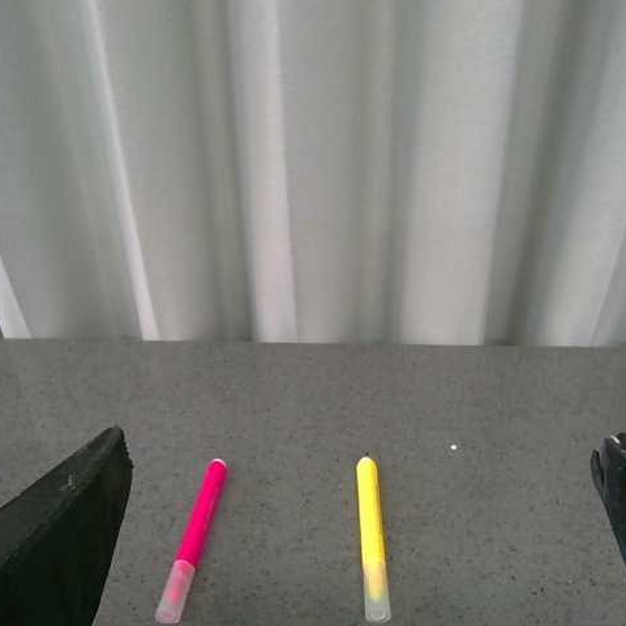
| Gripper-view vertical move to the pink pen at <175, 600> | down |
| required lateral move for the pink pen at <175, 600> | left |
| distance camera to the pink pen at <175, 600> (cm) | 36 |
